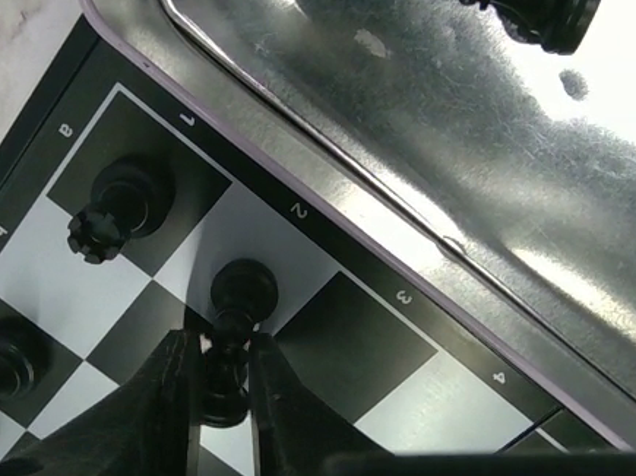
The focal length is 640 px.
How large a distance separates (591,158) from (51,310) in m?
0.133

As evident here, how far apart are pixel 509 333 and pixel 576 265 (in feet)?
0.091

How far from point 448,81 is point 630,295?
7.0 centimetres

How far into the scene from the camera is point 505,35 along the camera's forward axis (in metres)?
0.142

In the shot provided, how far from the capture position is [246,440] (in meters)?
0.166

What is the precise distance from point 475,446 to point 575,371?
0.100 feet

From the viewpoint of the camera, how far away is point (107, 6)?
3.90 inches

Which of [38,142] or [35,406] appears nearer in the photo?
[38,142]

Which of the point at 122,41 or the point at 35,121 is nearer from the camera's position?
the point at 122,41

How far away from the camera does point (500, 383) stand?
157 mm

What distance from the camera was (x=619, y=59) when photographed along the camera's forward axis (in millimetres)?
144

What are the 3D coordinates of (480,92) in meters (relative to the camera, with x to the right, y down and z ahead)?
(0.035, -0.032, 0.147)

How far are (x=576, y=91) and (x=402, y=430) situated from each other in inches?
3.51

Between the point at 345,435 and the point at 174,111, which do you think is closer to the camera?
the point at 345,435

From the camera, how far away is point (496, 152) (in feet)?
0.496

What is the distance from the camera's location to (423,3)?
14.1 centimetres

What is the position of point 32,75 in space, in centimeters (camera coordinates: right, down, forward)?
(-7.0, -4.0, 14.9)

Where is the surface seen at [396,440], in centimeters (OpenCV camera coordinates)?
(2.0, 5.2, 16.4)

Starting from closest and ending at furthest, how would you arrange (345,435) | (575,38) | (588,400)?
(345,435), (575,38), (588,400)

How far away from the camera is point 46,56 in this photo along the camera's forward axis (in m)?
0.148

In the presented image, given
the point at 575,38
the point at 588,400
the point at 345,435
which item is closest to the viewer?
the point at 345,435

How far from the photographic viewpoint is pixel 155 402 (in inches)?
3.83

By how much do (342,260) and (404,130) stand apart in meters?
0.033
